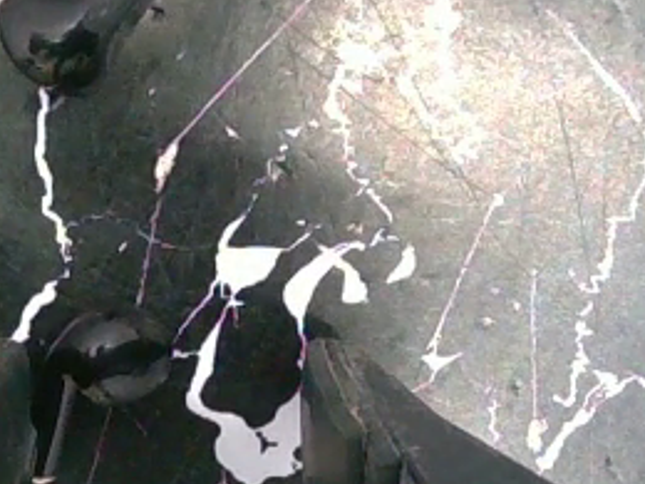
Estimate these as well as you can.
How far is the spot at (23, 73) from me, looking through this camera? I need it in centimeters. About 13.3cm from the camera.
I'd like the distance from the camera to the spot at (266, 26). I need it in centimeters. Estimated at 14.3cm.
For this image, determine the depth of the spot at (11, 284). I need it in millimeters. Looks like 146mm.
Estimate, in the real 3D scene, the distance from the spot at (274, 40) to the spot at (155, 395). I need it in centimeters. Straight line: 5.8cm.
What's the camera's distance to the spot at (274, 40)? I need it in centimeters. The camera is 14.4cm from the spot at (274, 40).
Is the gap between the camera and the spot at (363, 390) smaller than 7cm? no
